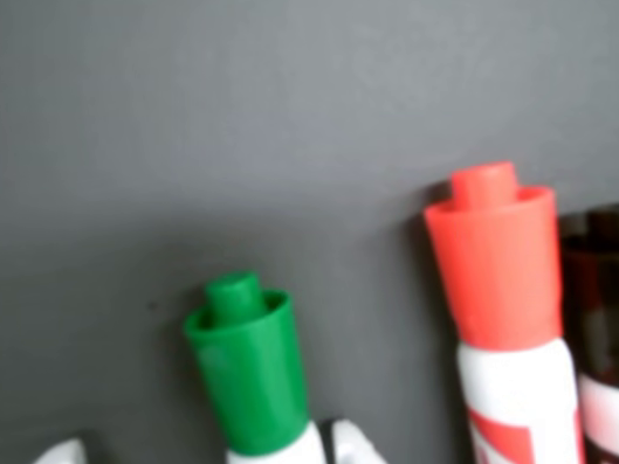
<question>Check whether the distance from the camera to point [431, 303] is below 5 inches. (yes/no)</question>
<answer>Yes.</answer>
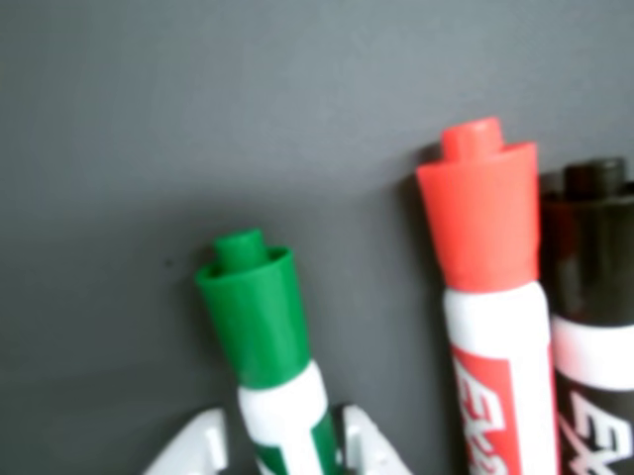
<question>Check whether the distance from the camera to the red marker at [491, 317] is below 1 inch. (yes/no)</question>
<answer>No.</answer>
